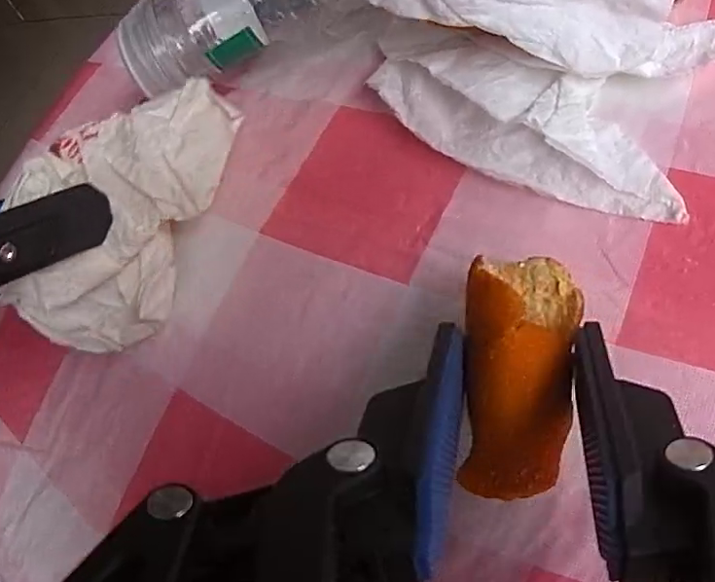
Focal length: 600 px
pixel (288, 161) z distance from camera: 199 millimeters.
viewer distance to pixel (556, 129): 158 millimeters.
camera-nearest of pixel (264, 358) and pixel (660, 286): Pixel (660, 286).
pixel (405, 458) depth from viewpoint: 87 millimeters.
pixel (405, 458) to pixel (56, 468) dist: 152 millimeters.
